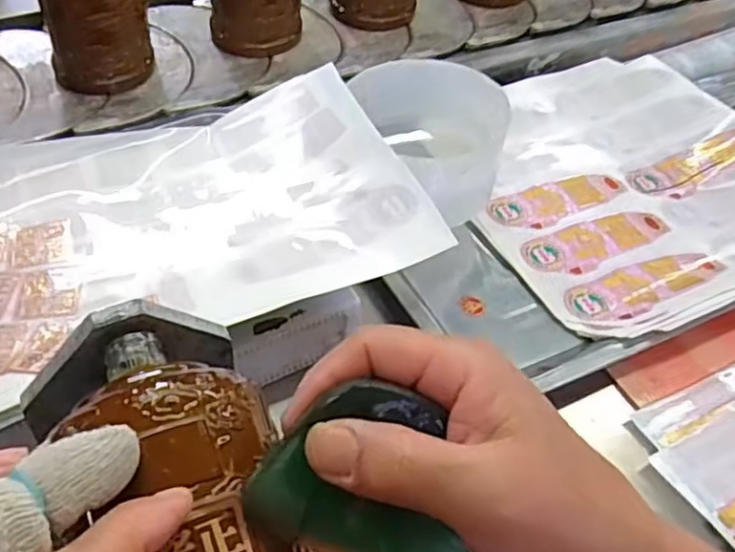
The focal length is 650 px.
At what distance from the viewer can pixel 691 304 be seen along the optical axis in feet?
1.484

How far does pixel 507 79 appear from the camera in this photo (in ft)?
2.094

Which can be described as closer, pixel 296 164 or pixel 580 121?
pixel 296 164

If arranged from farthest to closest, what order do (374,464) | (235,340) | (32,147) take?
1. (32,147)
2. (235,340)
3. (374,464)

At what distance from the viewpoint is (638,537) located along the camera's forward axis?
22.1 centimetres

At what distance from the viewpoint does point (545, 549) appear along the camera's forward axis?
216mm

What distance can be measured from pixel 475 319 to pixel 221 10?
1.195 ft

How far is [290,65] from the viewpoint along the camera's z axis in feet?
1.932

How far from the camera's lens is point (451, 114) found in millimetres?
500

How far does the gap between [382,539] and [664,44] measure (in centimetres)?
66.4

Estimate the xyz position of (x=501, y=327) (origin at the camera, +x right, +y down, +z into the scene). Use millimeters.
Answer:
(88, 33, 457)

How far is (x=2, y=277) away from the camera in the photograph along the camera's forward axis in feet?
1.228

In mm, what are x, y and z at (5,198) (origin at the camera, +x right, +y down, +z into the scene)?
(-244, -52, 408)

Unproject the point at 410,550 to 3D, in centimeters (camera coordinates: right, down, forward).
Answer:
(1.3, 9.1, 23.2)

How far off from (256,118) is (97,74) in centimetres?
16.6

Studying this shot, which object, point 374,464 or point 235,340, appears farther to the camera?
point 235,340

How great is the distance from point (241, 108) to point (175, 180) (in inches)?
3.27

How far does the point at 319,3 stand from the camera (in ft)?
2.161

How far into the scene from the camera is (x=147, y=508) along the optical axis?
0.193 metres

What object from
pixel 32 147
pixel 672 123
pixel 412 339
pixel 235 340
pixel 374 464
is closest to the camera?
pixel 374 464

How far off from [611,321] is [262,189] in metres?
0.243

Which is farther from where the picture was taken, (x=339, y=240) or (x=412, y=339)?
(x=339, y=240)

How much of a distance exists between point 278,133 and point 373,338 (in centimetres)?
26.3
